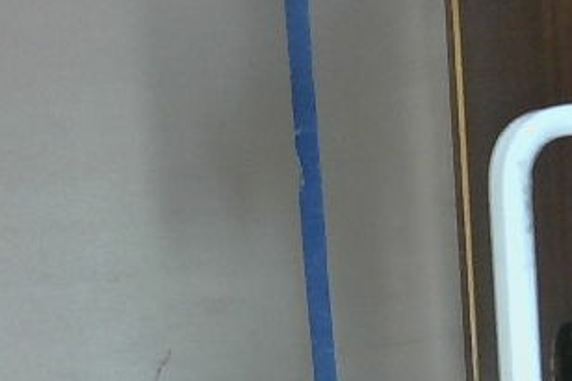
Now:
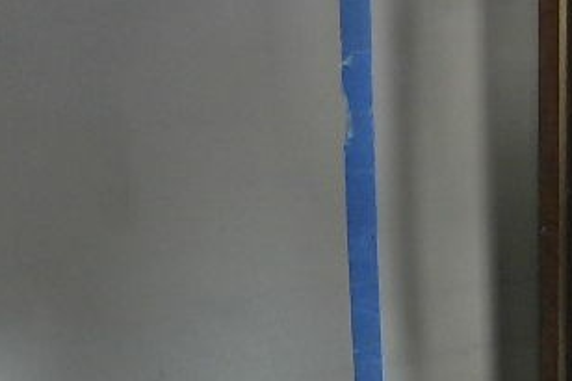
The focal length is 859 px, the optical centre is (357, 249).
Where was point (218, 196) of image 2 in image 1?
[208, 229]
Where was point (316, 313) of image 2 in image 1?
[282, 313]
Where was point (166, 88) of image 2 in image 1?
[170, 155]
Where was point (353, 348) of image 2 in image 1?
[312, 340]
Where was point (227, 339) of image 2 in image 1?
[216, 330]
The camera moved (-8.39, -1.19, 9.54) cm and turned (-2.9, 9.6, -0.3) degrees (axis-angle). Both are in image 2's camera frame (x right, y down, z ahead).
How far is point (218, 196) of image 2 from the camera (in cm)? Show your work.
In image 1: (208, 229)
Lens distortion: small
Corrected for the turn = (208, 229) rotated by (2.9, -9.6, 0.3) degrees = (53, 182)
Shift in x = 53 − 218 = -165 px
Pixels from centre = 53 − 357 = -304 px
Depth = (focal length × move right − pixels from centre × move ahead) / shift = (859 × (-8.39) − (-304) × 9.54) / (-165) = (-7207.01 − (-2900.16)) / (-165) = -4306.85 / (-165) = 26.1 cm
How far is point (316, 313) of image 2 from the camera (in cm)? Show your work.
In image 1: (282, 313)
Lens distortion: small
Corrected for the turn = (282, 313) rotated by (2.9, -9.6, 0.3) degrees = (134, 270)
Shift in x = 134 − 316 = -182 px
Pixels from centre = 134 − 357 = -223 px
Depth = (focal length × move right − pixels from centre × move ahead) / shift = (859 × (-8.39) − (-223) × 9.54) / (-182) = (-7207.01 − (-2127.42)) / (-182) = -5079.59 / (-182) = 27.9 cm
